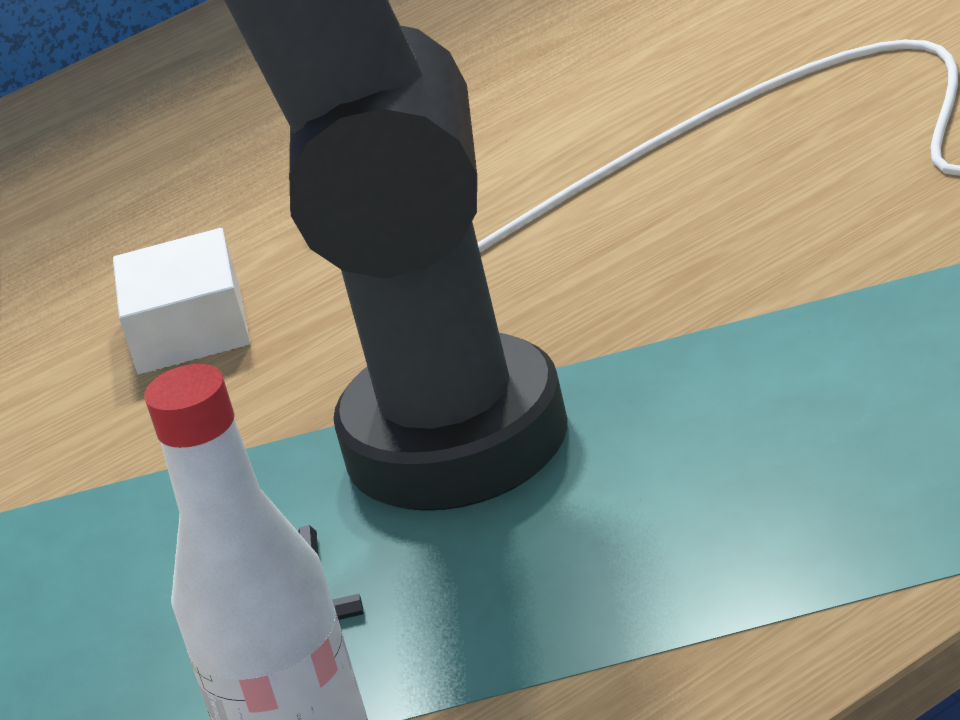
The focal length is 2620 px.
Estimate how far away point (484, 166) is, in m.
1.56
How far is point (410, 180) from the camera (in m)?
1.18
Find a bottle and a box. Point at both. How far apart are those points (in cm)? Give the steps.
Bottle: pixel (244, 571), depth ≈ 98.7 cm
Box: pixel (180, 301), depth ≈ 142.2 cm
Offset across the image ≈ 13.4 cm
Depth offset = 142.2 - 98.7 = 43.5 cm
Distance = √(offset across the image² + depth offset²) = √(13.4² + 43.5²) = 45.5 cm
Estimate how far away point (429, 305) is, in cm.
123.4
